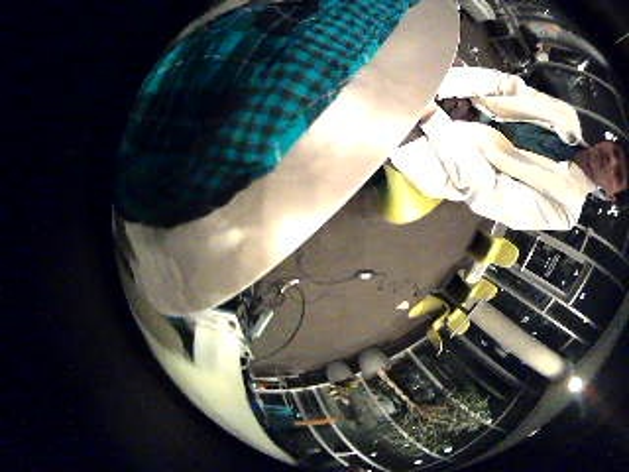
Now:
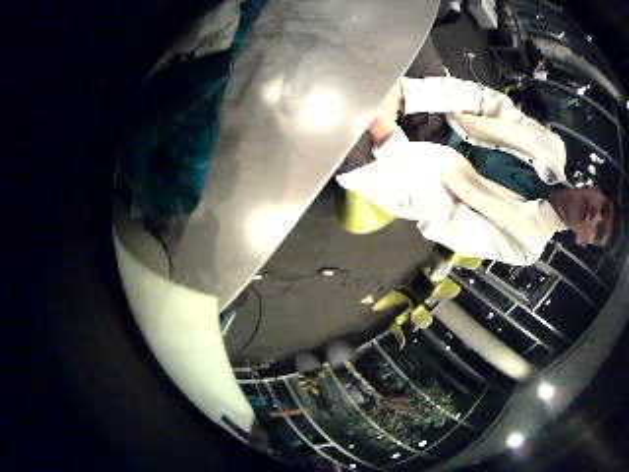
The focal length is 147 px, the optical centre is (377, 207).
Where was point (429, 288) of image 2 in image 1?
[465, 291]
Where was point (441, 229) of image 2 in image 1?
[489, 198]
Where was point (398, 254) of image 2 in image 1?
[433, 255]
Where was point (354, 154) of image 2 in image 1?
hidden
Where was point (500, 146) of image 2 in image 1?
[523, 119]
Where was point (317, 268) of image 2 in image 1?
[354, 271]
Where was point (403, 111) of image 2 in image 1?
[439, 95]
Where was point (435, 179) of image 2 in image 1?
[477, 154]
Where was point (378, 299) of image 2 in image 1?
[414, 305]
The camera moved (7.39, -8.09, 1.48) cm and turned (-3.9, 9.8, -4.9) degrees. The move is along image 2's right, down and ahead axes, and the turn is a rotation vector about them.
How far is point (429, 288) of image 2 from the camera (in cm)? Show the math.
Match in image 1: (465, 291)
Lens distortion: too large to triangulate
Depth by eye: about 256.6 cm
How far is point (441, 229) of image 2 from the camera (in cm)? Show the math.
Match in image 1: (489, 198)
Lens distortion: too large to triangulate
Depth by eye: about 37.0 cm
